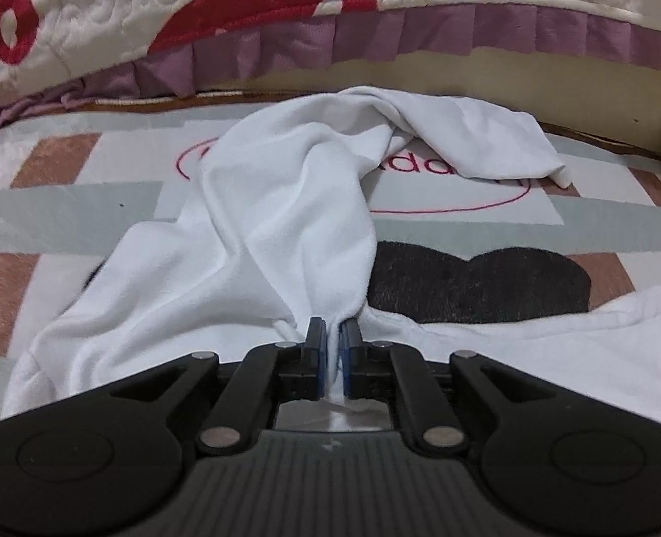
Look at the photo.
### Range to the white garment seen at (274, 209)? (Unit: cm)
18.7 centimeters

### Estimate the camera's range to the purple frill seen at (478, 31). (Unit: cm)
26.9 centimeters

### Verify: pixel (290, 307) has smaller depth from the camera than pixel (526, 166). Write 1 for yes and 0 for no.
1

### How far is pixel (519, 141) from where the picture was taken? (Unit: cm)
30.0 centimeters

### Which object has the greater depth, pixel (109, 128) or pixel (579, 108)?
pixel (579, 108)

